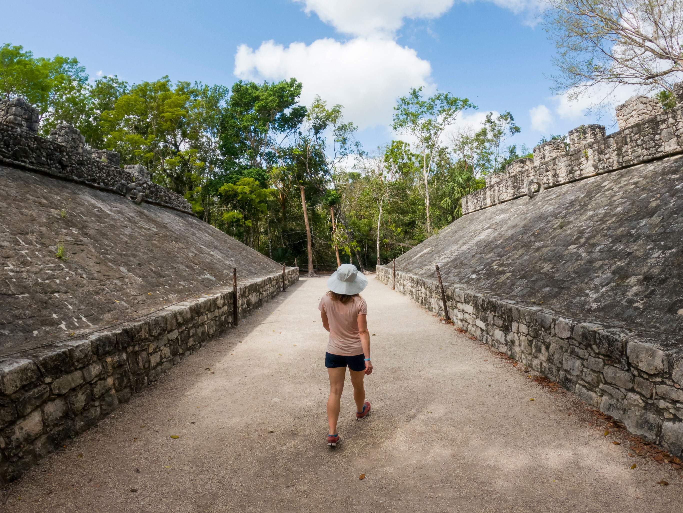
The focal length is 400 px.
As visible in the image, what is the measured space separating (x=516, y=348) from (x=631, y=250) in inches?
81.5

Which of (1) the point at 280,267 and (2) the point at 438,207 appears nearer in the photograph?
(1) the point at 280,267

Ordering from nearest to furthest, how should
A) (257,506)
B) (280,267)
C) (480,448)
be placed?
(257,506)
(480,448)
(280,267)

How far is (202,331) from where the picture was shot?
285 inches

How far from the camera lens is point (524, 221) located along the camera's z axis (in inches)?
420

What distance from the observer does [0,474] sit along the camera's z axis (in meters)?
2.84

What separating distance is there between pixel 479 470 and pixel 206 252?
1149cm

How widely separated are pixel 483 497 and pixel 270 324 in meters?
7.48

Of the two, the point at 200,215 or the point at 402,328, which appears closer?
the point at 402,328

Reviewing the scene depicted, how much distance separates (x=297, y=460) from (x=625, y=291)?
13.8 ft

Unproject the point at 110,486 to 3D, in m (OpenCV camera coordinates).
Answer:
(-1.73, 1.73, 2.98)

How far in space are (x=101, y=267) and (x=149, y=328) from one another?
2291 mm

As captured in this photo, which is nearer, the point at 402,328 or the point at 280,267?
the point at 402,328

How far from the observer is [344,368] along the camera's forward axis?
12.1 ft

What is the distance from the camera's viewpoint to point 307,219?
28711mm

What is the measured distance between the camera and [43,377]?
3.29m

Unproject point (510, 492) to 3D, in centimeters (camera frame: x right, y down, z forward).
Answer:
(120, 168, 281)

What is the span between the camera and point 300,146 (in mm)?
35980

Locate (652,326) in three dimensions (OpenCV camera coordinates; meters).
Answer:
(3.05, 0.68, 3.87)

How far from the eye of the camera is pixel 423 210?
1355 inches

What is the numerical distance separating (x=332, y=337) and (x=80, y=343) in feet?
7.94

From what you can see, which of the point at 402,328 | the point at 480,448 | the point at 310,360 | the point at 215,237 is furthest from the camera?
the point at 215,237

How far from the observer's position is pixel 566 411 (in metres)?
4.02
